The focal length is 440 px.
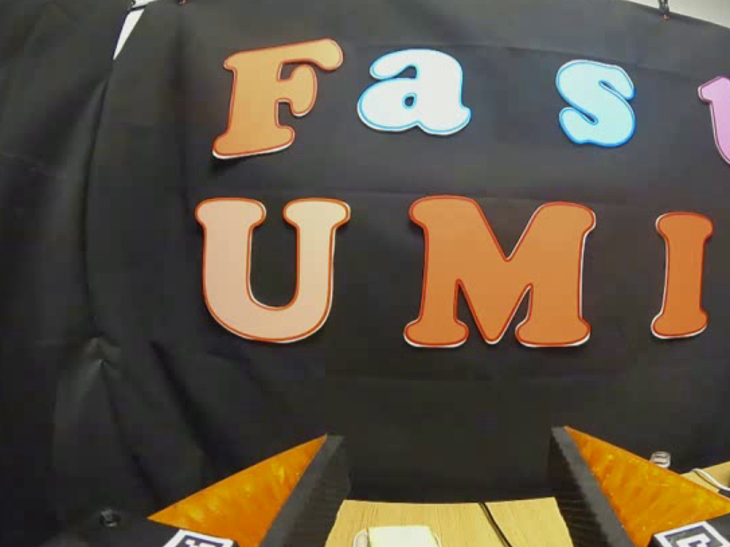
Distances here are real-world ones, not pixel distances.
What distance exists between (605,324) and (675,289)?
17.6 cm

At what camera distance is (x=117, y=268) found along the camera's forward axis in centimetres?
75.6

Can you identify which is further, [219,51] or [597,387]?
[219,51]

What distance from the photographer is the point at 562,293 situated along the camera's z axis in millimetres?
718

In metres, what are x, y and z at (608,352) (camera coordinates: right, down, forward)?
(0.450, 0.179, 0.704)

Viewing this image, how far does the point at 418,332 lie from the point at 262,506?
65.9 cm

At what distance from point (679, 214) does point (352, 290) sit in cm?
68.0

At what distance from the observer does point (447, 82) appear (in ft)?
2.609

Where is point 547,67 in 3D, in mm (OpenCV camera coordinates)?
(386, -509, 772)

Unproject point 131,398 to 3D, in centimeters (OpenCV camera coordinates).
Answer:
(-47.3, 28.5, 73.5)

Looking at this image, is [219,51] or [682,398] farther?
[219,51]

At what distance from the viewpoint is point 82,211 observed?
723mm

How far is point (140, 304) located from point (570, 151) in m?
0.924

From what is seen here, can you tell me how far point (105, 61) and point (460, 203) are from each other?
902mm

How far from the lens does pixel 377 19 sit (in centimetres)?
83.6

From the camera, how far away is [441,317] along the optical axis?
0.742 metres

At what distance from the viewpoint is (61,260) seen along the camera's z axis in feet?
2.180

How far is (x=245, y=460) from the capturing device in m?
0.805

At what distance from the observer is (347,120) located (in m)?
0.795

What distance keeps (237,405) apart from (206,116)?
2.201ft

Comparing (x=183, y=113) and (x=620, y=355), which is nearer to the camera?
(x=620, y=355)
